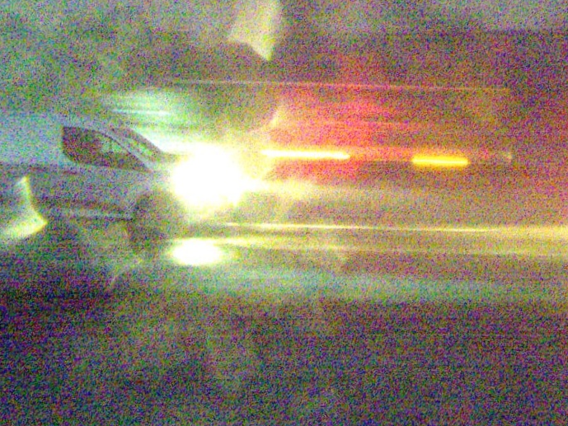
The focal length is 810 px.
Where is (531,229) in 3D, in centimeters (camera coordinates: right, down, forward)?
(429, 29, 1367)

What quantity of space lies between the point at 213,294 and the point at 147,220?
6715mm

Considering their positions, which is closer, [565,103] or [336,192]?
[336,192]

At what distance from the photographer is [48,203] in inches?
515

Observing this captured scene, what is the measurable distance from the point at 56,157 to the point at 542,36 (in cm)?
5773

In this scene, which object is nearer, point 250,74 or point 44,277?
point 44,277

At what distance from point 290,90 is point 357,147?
336 inches

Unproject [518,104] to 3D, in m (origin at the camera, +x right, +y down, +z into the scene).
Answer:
(10.48, -4.64, 35.08)

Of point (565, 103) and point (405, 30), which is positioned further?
point (405, 30)

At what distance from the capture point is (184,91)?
120ft

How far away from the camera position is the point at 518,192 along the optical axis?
23.5 meters

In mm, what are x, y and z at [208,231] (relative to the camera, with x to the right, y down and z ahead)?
(-1060, 250, 12434)

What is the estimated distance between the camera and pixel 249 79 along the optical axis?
119 feet

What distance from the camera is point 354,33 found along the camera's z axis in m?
77.4

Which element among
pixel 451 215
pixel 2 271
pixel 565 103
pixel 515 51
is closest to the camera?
pixel 2 271

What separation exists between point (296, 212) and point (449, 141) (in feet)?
66.6

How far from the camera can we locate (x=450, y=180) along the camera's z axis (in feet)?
77.8

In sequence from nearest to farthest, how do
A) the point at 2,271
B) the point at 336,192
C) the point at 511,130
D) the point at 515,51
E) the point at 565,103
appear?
1. the point at 2,271
2. the point at 336,192
3. the point at 511,130
4. the point at 565,103
5. the point at 515,51

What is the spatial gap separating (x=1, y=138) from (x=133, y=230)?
254 cm

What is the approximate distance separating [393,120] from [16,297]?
29.4 metres

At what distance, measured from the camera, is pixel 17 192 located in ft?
42.8

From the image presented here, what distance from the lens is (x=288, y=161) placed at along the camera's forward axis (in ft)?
79.7

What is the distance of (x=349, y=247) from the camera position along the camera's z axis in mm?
10520
